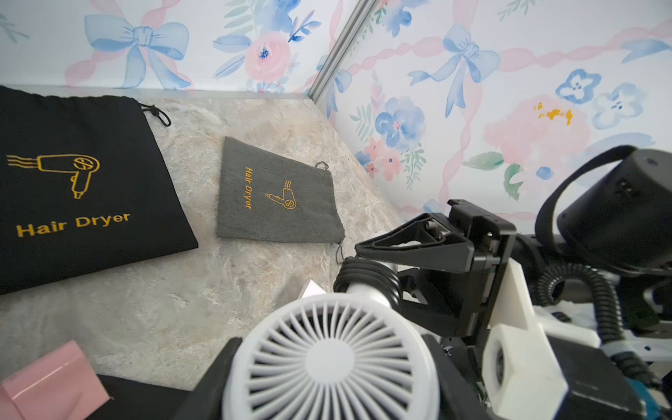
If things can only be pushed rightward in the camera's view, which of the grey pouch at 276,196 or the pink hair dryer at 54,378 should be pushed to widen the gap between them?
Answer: The grey pouch.
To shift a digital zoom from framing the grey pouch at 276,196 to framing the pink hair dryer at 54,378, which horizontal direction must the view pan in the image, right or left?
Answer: Left.
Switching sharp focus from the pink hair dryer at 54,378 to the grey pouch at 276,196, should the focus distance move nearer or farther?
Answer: Farther.
